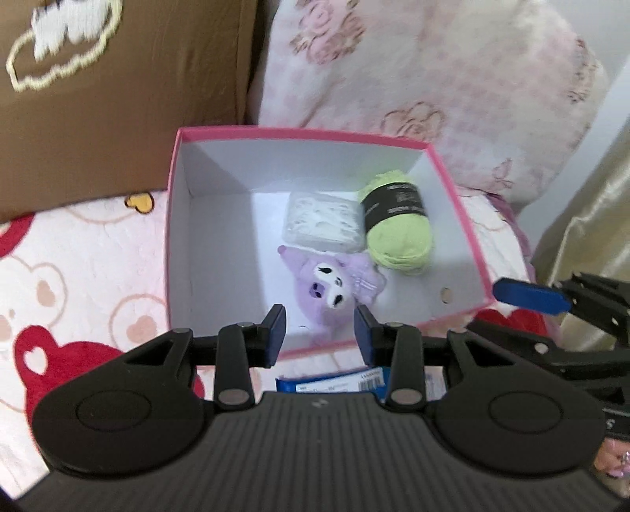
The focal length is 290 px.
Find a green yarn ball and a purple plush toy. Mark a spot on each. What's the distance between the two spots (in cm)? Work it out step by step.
Green yarn ball: at (395, 227), depth ≈ 31.2 cm
Purple plush toy: at (334, 286), depth ≈ 29.2 cm
Gap across the image ≈ 9.1 cm
Depth gap = 31.2 - 29.2 = 2.0 cm
Distance = √(gap across the image² + depth gap²) = √(9.1² + 2.0²) = 9.3 cm
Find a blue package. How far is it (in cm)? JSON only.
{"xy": [334, 382], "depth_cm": 27.1}
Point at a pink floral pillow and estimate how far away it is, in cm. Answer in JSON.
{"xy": [432, 79], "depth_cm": 29.4}
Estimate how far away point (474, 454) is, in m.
0.039
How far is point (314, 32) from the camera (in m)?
0.231
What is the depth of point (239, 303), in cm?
29.6
